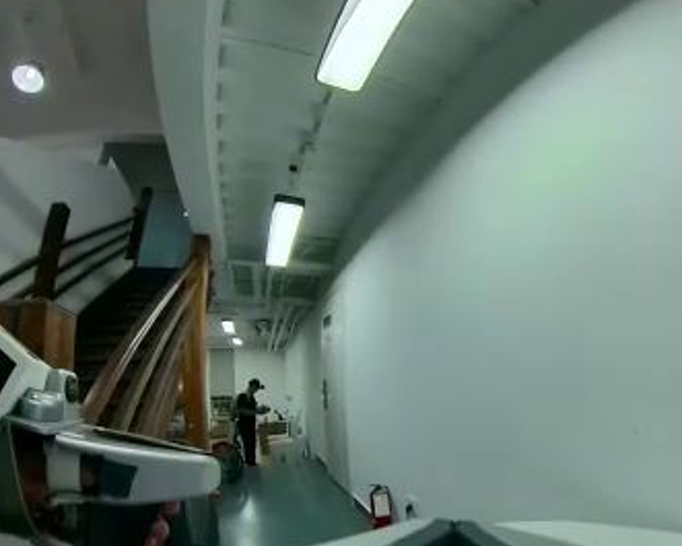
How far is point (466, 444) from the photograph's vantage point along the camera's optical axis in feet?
3.325

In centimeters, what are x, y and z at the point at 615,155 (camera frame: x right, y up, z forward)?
(67.6, 37.3, 63.0)

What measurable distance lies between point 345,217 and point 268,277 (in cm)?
141.1

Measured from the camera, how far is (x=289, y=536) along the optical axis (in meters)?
1.930

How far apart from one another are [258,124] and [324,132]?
0.417m

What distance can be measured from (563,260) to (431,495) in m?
1.246

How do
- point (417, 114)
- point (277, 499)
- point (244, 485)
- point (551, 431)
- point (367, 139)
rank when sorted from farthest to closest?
point (244, 485) > point (277, 499) > point (367, 139) > point (417, 114) > point (551, 431)

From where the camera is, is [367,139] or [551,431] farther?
[367,139]

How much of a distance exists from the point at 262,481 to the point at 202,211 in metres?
3.126

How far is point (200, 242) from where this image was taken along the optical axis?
296.4 centimetres

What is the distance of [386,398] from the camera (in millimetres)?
1852

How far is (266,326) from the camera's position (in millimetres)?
5100

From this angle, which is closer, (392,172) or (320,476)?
(392,172)

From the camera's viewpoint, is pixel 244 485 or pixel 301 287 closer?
pixel 244 485

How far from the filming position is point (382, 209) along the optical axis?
2359 millimetres

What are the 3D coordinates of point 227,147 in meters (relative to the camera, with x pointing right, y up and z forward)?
(-0.803, 0.877, 2.292)

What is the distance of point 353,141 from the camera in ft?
7.175

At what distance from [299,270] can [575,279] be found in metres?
3.318

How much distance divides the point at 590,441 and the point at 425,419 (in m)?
0.915

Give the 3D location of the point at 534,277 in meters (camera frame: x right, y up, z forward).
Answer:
(0.584, 0.015, 0.845)

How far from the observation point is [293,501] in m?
2.688

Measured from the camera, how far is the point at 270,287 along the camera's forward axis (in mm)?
4429

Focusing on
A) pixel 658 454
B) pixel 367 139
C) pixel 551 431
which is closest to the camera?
pixel 658 454
